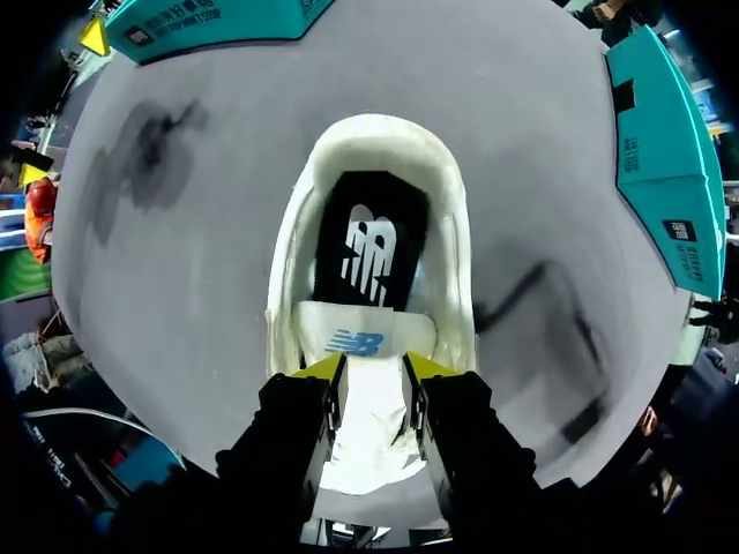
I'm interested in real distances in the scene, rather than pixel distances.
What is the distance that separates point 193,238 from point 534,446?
0.473m

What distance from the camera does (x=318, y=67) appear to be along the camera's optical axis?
0.533 ft

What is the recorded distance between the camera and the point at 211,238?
18.0cm

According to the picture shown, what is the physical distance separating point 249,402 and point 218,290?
0.393 ft

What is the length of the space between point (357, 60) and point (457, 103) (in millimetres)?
97

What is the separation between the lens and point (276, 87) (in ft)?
0.540

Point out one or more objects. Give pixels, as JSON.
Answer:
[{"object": "shoe", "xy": [375, 151]}, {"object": "white tongue", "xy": [367, 398]}, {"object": "black insole", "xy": [370, 247]}]

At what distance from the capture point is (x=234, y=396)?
0.652ft

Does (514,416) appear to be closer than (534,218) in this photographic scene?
No

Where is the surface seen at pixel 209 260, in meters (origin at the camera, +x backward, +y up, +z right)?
(-0.182, 0.005, -0.147)

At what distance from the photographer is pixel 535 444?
21.1cm

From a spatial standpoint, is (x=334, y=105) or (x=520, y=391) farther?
(x=520, y=391)

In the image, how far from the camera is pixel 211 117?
0.547ft

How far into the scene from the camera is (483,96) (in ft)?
0.541

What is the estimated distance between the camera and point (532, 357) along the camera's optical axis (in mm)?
194

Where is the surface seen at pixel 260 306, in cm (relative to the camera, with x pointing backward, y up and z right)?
(-18.7, -3.4, -9.5)

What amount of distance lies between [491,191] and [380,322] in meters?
0.141
